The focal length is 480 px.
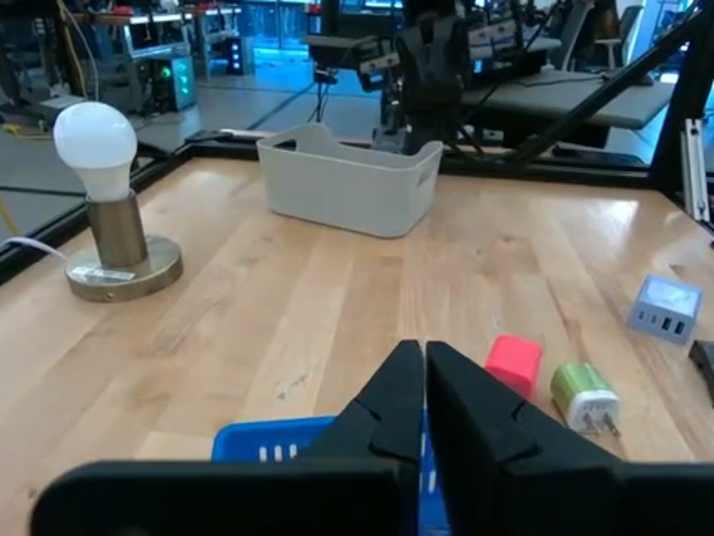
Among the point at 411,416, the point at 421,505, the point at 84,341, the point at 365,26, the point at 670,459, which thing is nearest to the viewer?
the point at 411,416

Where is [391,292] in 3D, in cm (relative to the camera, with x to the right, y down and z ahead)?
(3.3, 2.3, 44.2)

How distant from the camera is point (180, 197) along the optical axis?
0.63 metres

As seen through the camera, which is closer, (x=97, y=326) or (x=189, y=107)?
(x=97, y=326)

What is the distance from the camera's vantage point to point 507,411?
7.0 cm

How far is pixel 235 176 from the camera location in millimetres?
708

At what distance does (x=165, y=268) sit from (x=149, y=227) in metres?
0.13

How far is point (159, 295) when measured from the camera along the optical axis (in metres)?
0.43

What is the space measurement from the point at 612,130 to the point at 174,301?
33.30 inches

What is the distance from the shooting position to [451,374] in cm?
8.6

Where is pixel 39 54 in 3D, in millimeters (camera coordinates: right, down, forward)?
(-2648, -1783, 4109)

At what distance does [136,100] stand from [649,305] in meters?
4.98

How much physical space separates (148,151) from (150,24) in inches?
182.52

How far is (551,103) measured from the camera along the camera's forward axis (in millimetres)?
934

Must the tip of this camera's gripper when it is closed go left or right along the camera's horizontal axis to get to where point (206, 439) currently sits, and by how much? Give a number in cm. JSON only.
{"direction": "left", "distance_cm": 10.5}

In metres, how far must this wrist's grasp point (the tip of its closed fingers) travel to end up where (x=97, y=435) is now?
0.26

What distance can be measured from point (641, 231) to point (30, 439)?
63.8cm

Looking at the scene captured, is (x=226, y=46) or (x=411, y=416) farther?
(x=226, y=46)

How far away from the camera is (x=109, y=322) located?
1.290 ft

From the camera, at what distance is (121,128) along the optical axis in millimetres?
389

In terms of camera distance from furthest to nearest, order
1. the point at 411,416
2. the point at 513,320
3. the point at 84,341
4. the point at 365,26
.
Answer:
the point at 365,26, the point at 513,320, the point at 84,341, the point at 411,416

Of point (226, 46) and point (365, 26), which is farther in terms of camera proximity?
point (226, 46)

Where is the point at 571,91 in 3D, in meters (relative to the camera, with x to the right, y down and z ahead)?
(0.484, -0.396, 1.061)

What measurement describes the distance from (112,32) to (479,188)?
4737 mm

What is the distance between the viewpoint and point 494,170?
29.31 inches

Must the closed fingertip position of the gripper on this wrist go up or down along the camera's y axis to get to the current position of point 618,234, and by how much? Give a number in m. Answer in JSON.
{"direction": "up", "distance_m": 0.061}

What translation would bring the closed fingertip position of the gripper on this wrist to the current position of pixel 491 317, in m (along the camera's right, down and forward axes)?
(0.102, 0.023, 0.302)
